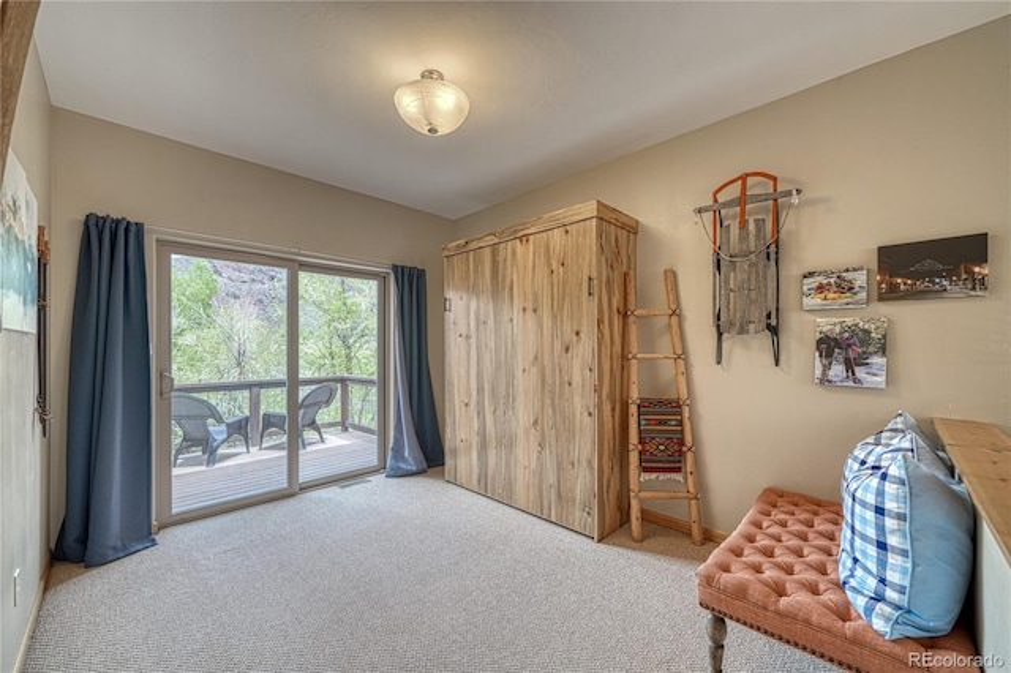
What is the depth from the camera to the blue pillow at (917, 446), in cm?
156.6
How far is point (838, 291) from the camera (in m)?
2.111
